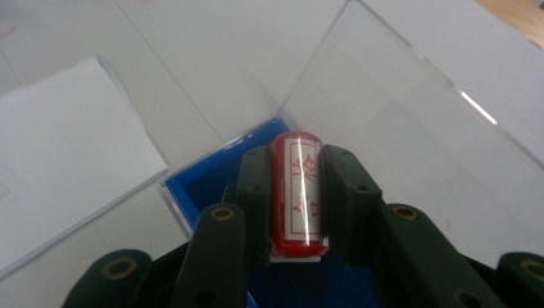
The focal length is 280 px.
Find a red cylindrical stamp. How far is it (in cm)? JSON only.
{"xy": [299, 240], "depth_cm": 8.6}
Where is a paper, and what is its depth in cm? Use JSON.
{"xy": [80, 157], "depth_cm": 17.5}
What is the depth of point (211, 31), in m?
0.233
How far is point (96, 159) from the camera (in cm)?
17.6
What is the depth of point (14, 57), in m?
0.205
